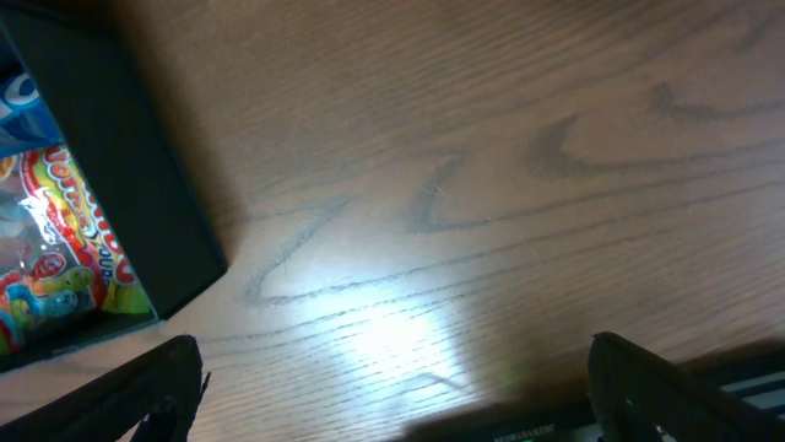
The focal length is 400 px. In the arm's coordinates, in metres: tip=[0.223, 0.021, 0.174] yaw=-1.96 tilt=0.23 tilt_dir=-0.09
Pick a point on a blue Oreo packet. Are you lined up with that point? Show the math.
Blue Oreo packet: at (28, 128)
Where the gripper would land: (409, 213)
Gap right in the picture ≈ -0.236 m
Gap up in the picture ≈ 0.057 m
Picture right, in the arm's axes = (cos(yaw), sin(yaw)) = (cos(-1.96), sin(-1.96)) = (-0.379, -0.925)
Picture up, in the arm's axes = (-sin(yaw), cos(yaw)) = (0.925, -0.379)
Move = gap right × picture right + gap up × picture up = -0.236 × (-0.379, -0.925) + 0.057 × (0.925, -0.379) = (0.142, 0.197) m
New position = tip + move = (0.223, 0.021) + (0.142, 0.197) = (0.365, 0.218) m
Length of the move = √(0.142² + 0.197²) = 0.243 m
Lined up (within 0.02 m)? 0.243 ≥ 0.02, so no
